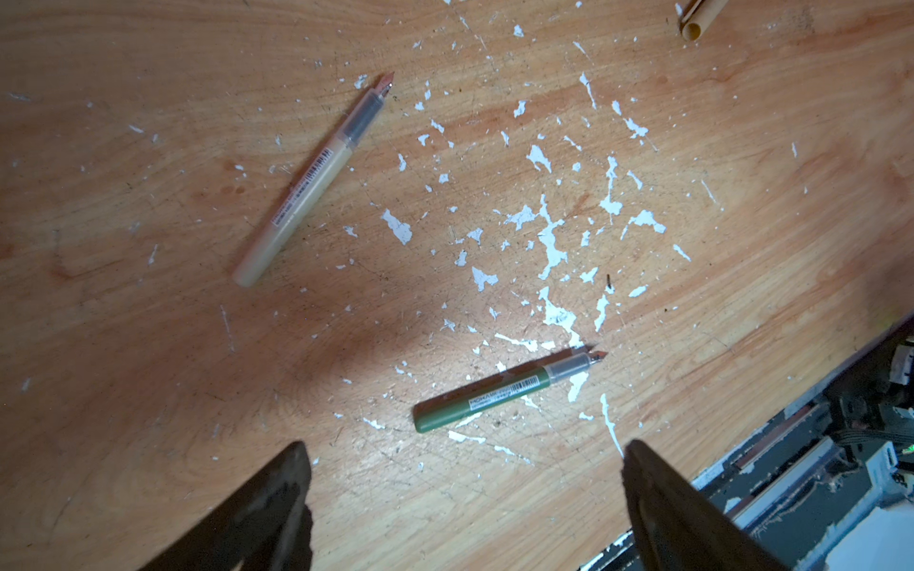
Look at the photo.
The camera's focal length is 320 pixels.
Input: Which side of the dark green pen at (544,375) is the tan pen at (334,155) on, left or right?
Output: Left
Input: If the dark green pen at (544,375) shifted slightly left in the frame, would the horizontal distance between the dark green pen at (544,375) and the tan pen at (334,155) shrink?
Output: Yes
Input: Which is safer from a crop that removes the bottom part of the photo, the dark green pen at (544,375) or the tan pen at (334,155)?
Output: The tan pen
